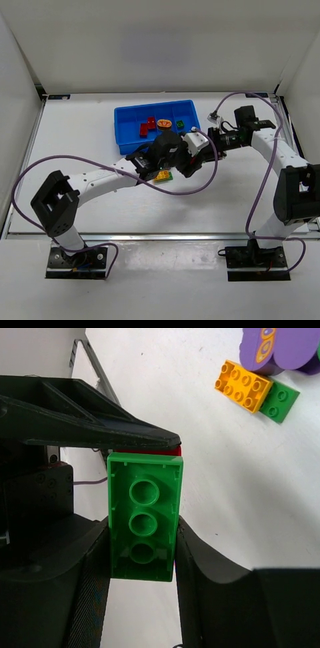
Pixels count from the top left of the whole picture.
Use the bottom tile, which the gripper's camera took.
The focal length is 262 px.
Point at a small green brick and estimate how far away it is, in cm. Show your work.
Position in the image: (278, 401)
Endpoints: (267, 395), (290, 409)
Span in the image = √((290 − 267)² + (409 − 395)²) = 27 px
Physical span ≈ 2.6 cm
Depth = focal length × physical span / span in the image = 262 × 2.6 / 27 = 25.2 cm
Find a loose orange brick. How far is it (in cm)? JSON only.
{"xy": [243, 385], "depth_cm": 25.7}
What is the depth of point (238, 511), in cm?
31.4
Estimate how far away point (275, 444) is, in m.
0.267
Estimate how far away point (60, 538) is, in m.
0.161
